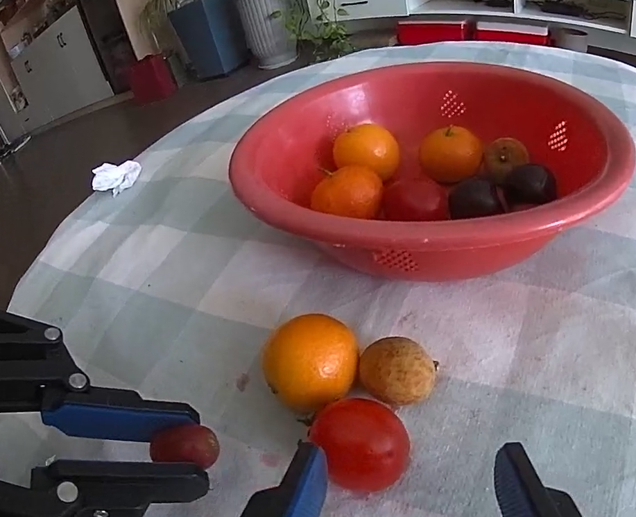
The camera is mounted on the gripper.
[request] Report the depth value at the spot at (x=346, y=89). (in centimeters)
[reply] It's about 26.5 cm away.
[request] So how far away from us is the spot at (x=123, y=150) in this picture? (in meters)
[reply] The spot at (x=123, y=150) sits about 2.100 m away.
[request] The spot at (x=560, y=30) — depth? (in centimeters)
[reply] Approximately 154.9 cm.
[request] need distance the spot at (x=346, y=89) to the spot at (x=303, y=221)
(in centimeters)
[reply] My estimate is 15.4 cm.
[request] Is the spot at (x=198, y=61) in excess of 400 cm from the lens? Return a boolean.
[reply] false
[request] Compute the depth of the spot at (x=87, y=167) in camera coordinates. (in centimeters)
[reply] Around 214.5 cm.
